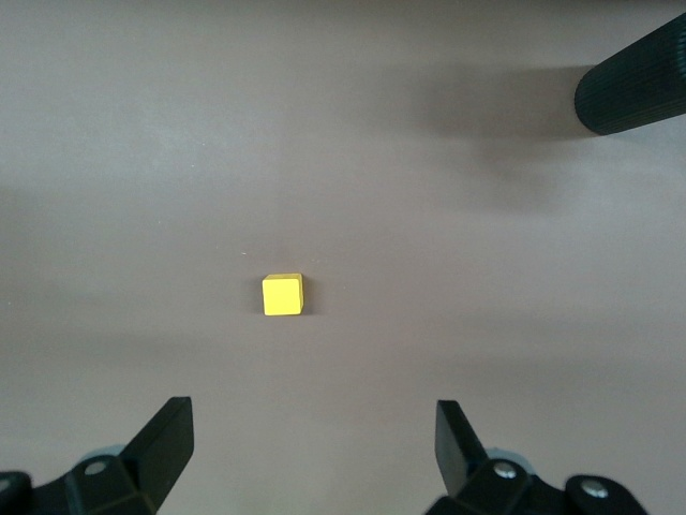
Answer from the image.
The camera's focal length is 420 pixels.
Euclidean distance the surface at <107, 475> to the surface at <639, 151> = 27.4 in
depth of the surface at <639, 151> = 22.6 in
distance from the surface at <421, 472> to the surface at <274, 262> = 15.7 in
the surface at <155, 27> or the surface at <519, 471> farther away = the surface at <155, 27>
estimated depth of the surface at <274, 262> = 24.0 in
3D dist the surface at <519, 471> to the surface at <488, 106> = 22.1 in
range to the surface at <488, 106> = 22.5 in
